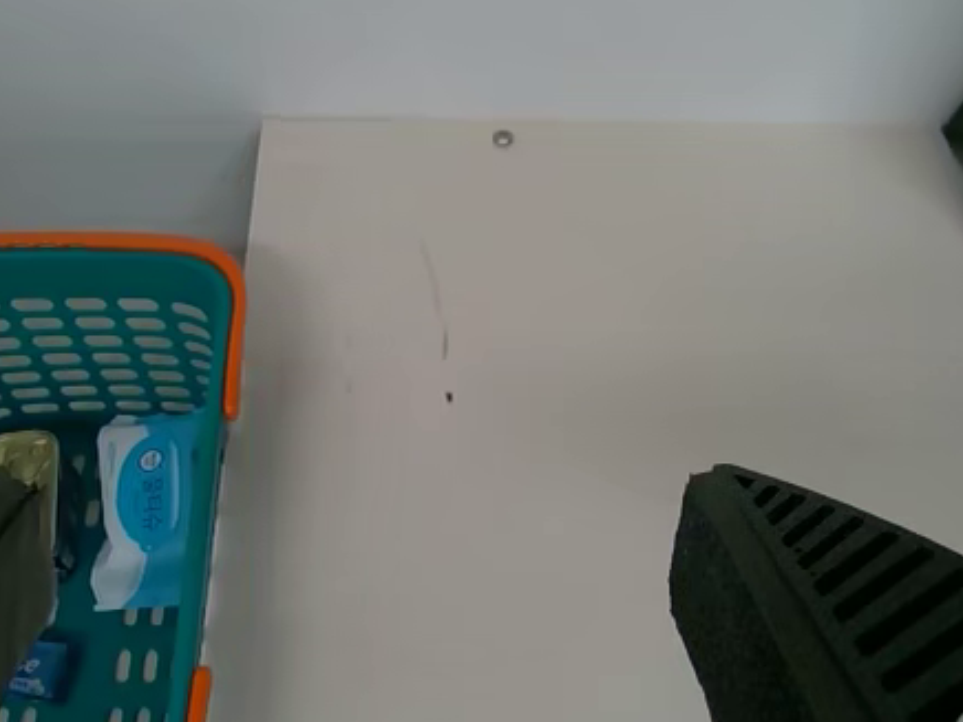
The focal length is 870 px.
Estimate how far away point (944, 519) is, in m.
0.474
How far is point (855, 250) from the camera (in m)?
0.560
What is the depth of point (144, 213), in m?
0.682
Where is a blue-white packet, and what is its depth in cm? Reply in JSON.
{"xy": [144, 455], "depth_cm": 57.8}
